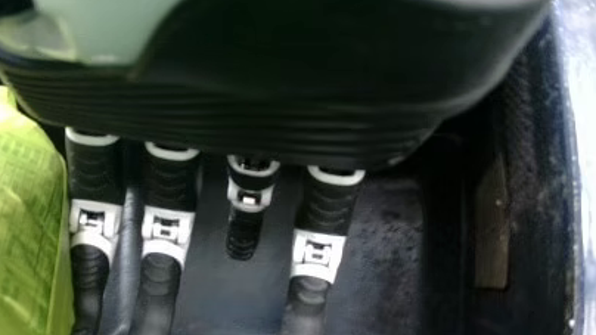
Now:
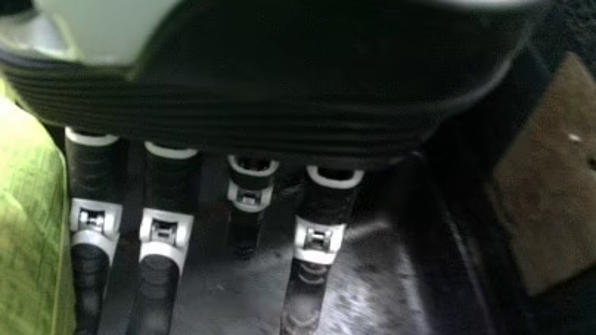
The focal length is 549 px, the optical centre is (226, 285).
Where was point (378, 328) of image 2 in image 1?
[383, 262]
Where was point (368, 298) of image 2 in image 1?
[383, 237]
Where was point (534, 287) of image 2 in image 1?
[476, 281]
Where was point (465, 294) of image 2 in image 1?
[453, 260]
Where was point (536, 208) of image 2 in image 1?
[485, 230]
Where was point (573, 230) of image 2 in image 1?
[491, 258]
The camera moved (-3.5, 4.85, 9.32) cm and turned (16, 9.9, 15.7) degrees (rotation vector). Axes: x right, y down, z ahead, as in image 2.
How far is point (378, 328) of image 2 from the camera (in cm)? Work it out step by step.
In image 1: (383, 262)
Lens distortion: small
With the camera's turn undone = (383, 262) rotated by (-16, -9.9, -15.7) degrees = (296, 386)
Parallax in x = 296 - 378 = -82 px
Pixels from centre = 296 - 226 = 70 px
Depth = (focal length * move right - pixels from centre * move ahead) / parallax = (549 * (-3.5) - 70 * 9.32) / (-82) = (-1921.5 - 652.4) / (-82) = -2573.9 / (-82) = 31.4 cm
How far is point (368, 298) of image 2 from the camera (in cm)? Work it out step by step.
In image 1: (383, 237)
Lens distortion: small
With the camera's turn undone = (383, 237) rotated by (-16, -9.9, -15.7) degrees = (288, 362)
Parallax in x = 288 - 368 = -80 px
Pixels from centre = 288 - 226 = 62 px
Depth = (focal length * move right - pixels from centre * move ahead) / parallax = (549 * (-3.5) - 62 * 9.32) / (-80) = (-1921.5 - 577.84) / (-80) = -2499.34 / (-80) = 31.2 cm
